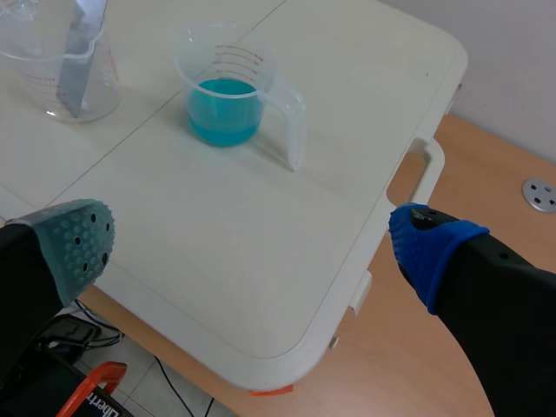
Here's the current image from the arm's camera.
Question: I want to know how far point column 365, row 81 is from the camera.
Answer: 0.422 m

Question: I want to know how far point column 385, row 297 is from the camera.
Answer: 0.508 m

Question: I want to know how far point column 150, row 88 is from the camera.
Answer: 0.376 m

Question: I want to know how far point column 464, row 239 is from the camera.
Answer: 0.084 m

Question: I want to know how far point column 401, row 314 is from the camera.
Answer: 0.502 m

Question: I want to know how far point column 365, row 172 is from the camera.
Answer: 0.360 m

